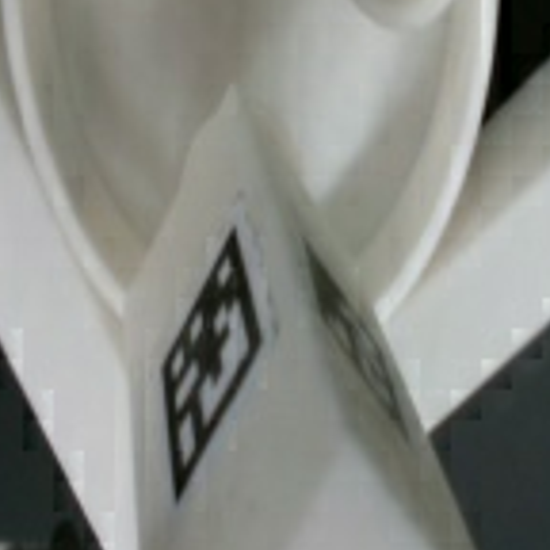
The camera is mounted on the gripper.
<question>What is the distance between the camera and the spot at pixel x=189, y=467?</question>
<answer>around 9.1 centimetres</answer>
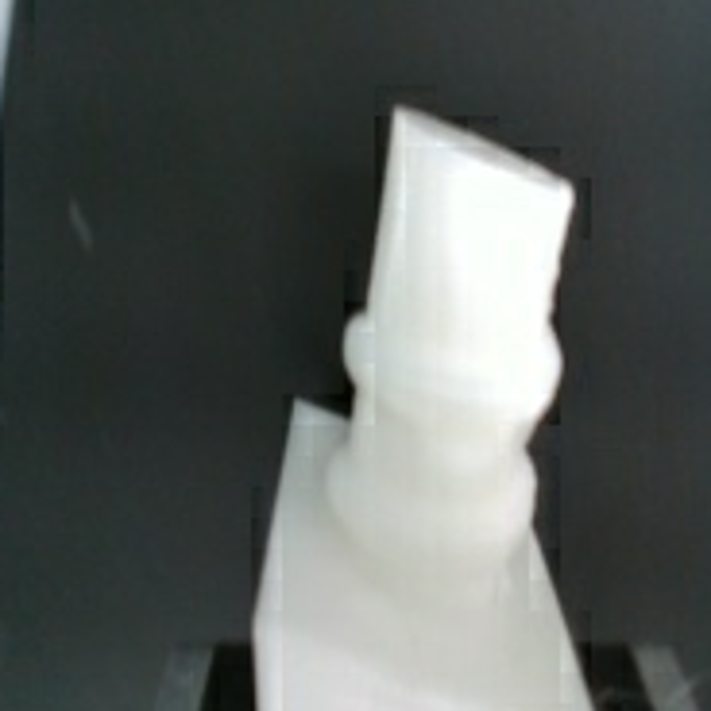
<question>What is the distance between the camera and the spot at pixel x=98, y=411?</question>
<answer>around 10.6 centimetres</answer>
